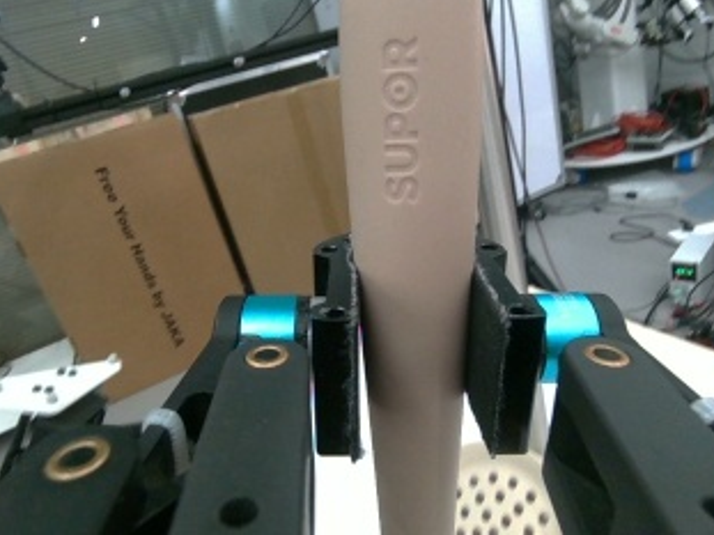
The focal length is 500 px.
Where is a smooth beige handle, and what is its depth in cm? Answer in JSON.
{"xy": [412, 47], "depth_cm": 7.4}
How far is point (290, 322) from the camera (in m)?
0.081
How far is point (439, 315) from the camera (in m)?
0.089
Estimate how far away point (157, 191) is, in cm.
175.5
